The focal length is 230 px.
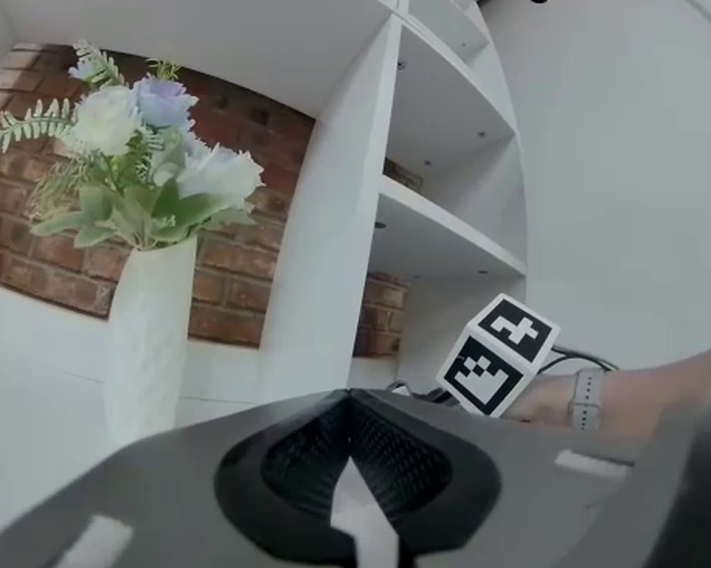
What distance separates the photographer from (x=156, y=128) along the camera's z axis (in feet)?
0.308

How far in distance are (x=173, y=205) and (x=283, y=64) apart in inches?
12.26

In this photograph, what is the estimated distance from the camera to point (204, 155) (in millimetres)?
164

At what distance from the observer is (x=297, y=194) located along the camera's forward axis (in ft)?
1.068

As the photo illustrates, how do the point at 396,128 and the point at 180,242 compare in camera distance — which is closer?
the point at 180,242

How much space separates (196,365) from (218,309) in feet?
0.354

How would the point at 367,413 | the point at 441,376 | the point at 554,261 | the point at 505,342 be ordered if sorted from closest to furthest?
1. the point at 367,413
2. the point at 505,342
3. the point at 441,376
4. the point at 554,261

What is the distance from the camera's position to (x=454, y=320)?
0.368 m

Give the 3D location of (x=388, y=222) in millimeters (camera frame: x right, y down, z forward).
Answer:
(29, -54, 201)

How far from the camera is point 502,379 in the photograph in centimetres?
15.6

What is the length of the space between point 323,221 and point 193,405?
31.0 centimetres

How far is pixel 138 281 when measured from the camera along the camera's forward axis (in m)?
0.146

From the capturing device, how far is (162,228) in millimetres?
141

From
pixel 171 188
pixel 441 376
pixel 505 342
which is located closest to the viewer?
pixel 171 188

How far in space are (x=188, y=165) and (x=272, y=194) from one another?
11.34 inches

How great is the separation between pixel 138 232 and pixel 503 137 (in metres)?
0.509

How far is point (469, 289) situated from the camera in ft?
1.159

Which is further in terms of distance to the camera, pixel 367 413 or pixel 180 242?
pixel 180 242

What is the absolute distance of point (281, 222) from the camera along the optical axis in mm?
420

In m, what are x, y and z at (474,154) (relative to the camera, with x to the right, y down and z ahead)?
(0.225, -0.244, 0.381)

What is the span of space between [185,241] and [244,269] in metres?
0.221

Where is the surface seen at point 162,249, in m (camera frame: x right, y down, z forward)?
(-0.155, -0.028, 0.156)

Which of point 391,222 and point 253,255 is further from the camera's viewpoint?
point 253,255
